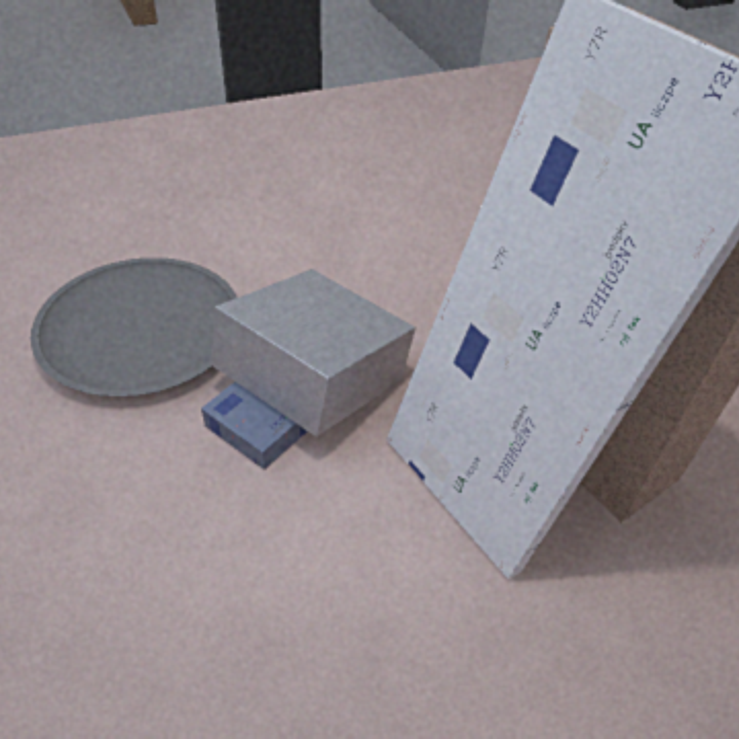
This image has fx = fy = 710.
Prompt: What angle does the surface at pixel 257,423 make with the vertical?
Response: 90°.

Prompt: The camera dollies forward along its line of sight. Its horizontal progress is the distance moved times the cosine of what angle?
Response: 47°.

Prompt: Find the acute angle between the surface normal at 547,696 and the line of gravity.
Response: 0°.

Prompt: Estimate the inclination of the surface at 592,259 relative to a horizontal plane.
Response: 73°.

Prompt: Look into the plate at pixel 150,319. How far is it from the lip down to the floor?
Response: 0.4 inches.

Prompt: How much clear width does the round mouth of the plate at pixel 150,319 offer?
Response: 5.0 inches.

